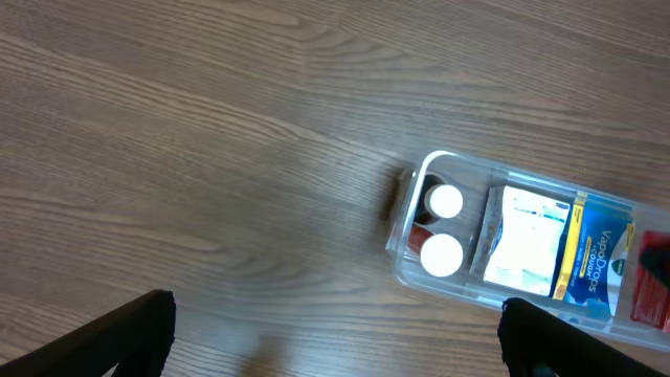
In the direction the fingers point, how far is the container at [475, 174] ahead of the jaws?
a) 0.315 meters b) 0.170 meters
a) 0.315 meters
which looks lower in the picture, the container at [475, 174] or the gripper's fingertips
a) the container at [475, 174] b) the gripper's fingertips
b) the gripper's fingertips
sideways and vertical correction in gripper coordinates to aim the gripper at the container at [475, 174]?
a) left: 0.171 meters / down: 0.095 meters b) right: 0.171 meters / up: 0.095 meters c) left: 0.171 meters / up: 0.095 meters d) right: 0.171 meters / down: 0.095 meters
d) right: 0.171 meters / down: 0.095 meters
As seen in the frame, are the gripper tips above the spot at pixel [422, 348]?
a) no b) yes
b) yes
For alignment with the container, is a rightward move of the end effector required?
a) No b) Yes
b) Yes
